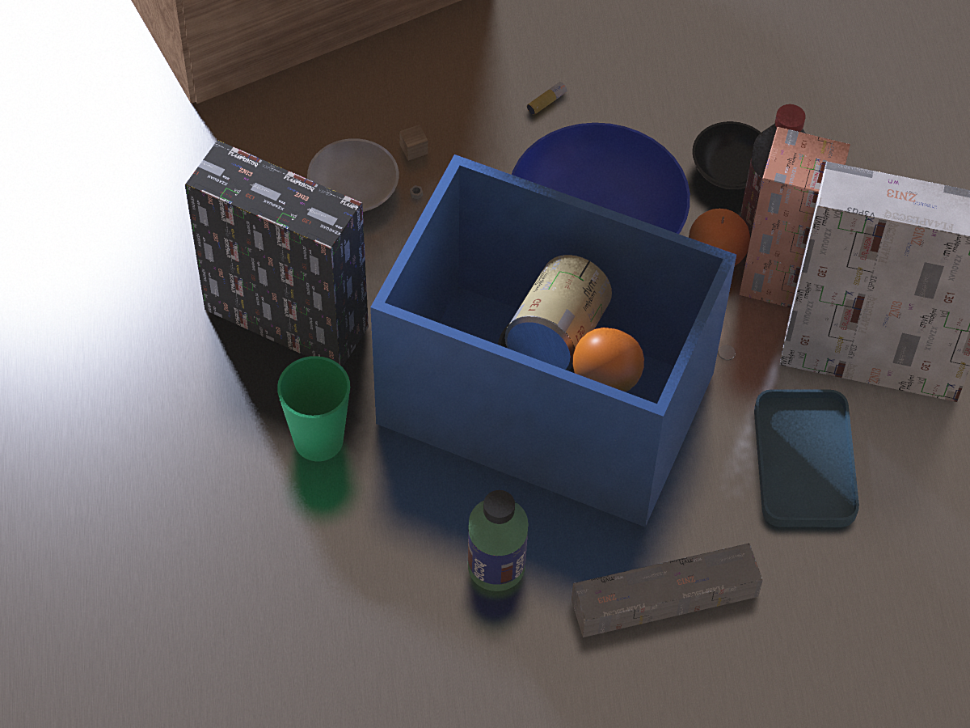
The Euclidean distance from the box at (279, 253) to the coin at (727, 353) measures 1.6ft.
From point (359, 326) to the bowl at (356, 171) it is 0.7ft.
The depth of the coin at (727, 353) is 7.9ft.
